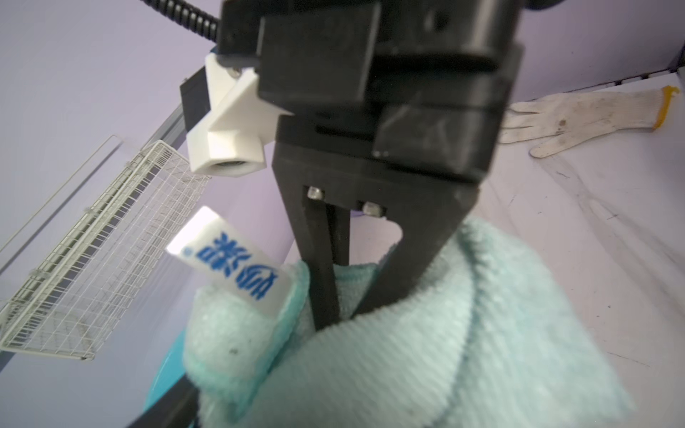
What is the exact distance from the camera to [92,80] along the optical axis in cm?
39.7

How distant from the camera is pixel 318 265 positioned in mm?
88

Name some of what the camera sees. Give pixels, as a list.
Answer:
- stiff white tag (237, 259)

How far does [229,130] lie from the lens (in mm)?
112

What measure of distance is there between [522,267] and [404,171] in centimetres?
3.8

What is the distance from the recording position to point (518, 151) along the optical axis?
459mm

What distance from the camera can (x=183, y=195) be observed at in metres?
0.490

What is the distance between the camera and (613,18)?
410 millimetres

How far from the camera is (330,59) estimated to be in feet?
0.173

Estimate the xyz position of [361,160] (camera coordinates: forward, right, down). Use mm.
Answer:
(65, 6, -13)

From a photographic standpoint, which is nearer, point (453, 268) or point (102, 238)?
point (453, 268)

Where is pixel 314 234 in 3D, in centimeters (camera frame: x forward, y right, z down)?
(8.6, -0.9, 0.8)

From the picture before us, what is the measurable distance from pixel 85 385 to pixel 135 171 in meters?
0.336

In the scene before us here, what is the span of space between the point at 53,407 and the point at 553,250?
77.8 cm

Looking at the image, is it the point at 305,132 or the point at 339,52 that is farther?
the point at 305,132

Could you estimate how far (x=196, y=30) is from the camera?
4.24 inches

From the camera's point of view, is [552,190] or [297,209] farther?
[552,190]

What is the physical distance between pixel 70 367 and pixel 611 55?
1059 millimetres
